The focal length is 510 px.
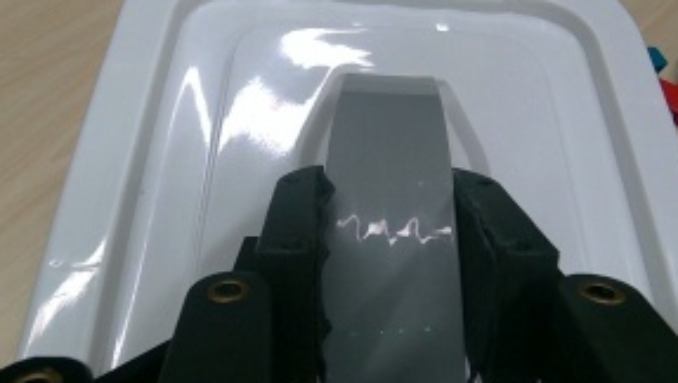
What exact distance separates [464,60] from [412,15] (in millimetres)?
26

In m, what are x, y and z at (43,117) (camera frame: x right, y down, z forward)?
(-0.169, -0.043, 0.292)

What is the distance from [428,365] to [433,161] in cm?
4.4

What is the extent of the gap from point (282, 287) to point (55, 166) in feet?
0.821

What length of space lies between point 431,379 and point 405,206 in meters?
0.032

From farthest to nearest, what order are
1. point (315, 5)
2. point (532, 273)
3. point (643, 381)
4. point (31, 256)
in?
point (31, 256) > point (315, 5) > point (532, 273) > point (643, 381)

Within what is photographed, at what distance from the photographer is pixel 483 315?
83 mm

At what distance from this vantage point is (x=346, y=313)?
0.289 feet

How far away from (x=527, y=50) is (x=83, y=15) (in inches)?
11.02

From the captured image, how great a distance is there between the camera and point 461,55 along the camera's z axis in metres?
0.180

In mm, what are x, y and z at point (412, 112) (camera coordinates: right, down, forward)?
(18, -20, 128)

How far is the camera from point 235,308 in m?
0.068

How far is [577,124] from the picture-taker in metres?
0.171

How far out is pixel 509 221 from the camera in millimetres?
87

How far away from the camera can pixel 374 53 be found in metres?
0.181

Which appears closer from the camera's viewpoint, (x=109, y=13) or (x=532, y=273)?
(x=532, y=273)

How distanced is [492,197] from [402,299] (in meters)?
0.026

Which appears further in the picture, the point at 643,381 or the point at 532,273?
the point at 532,273

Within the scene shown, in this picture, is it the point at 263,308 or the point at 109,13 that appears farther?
the point at 109,13

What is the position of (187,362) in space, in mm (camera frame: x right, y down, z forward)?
(-17, 20, 58)

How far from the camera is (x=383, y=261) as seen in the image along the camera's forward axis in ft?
0.304

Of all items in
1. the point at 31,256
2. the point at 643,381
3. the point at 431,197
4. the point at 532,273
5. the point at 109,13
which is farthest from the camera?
the point at 109,13

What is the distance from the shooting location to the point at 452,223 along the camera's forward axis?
0.314 feet
